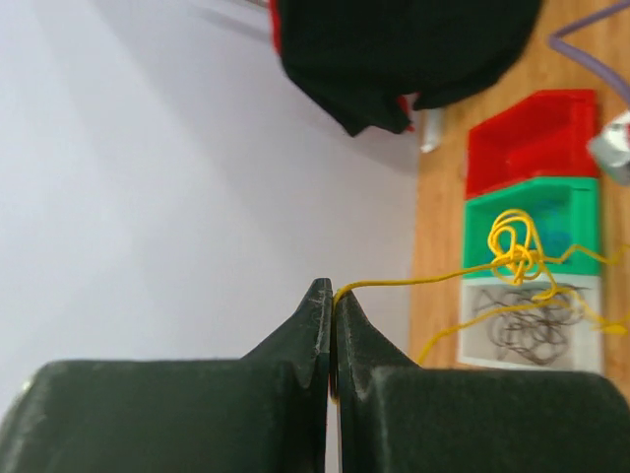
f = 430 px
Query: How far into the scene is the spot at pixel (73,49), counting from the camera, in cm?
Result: 72.1 cm
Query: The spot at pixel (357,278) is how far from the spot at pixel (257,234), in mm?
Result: 217 mm
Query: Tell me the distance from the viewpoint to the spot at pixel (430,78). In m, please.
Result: 0.733 m
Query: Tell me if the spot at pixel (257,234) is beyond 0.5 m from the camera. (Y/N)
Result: Y
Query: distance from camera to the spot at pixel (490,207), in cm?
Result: 62.0 cm
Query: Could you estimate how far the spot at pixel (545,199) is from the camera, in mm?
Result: 558 mm
